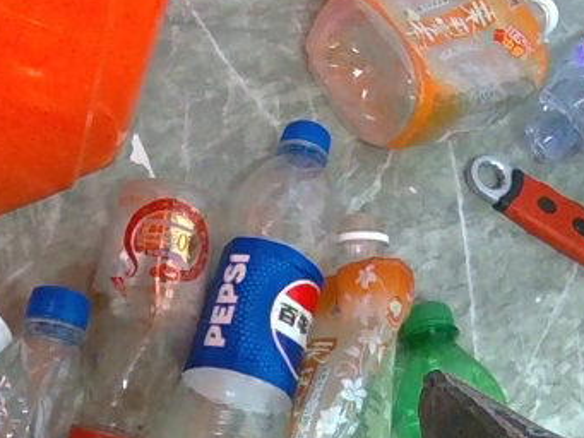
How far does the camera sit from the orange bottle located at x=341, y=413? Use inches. 13.9 inches
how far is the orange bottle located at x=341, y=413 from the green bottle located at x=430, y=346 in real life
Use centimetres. 8.6 centimetres
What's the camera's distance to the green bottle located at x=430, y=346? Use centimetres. 41.7 centimetres
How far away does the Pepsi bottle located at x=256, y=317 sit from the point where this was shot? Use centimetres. 36.4 centimetres
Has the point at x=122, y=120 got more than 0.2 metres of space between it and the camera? Yes
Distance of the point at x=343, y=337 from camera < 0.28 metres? No
